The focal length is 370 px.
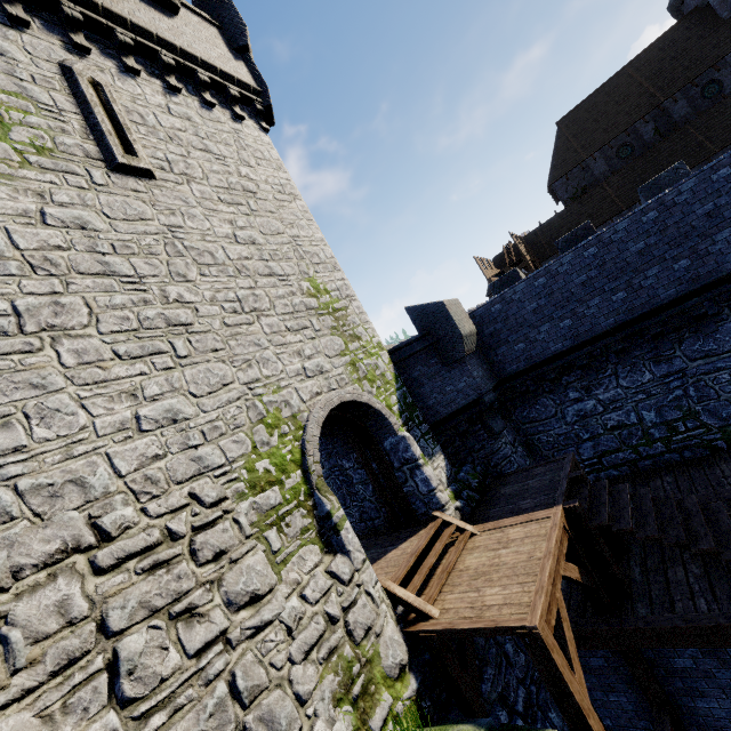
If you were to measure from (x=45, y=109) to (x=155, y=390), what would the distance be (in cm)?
553

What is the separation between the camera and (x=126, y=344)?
557 centimetres

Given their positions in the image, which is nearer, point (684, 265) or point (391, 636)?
point (391, 636)

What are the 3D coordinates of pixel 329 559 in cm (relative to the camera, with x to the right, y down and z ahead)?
(-62, 333, 629)

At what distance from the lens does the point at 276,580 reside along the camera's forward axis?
5.57 m

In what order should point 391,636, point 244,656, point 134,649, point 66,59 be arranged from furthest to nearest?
point 66,59, point 391,636, point 244,656, point 134,649

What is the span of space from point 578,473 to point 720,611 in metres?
3.11

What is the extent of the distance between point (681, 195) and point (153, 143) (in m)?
12.7

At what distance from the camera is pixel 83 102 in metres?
6.99

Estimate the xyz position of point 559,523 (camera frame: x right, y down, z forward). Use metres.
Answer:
(3.73, 3.05, 7.05)

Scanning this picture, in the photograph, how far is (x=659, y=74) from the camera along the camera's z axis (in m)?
29.8

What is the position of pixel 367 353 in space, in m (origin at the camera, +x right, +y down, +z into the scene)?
(0.05, -0.33, 10.09)

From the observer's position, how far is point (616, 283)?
408 inches

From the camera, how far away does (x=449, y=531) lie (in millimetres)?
8352

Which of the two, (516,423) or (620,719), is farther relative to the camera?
(516,423)

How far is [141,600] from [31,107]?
316 inches

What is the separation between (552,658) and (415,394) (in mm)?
6945

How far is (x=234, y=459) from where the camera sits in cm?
597

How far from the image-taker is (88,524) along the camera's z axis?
428cm

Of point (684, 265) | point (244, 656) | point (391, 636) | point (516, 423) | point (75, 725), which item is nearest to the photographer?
point (75, 725)

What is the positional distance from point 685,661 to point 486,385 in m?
7.22

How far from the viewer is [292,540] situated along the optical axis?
6.04 meters

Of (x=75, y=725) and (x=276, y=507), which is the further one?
(x=276, y=507)
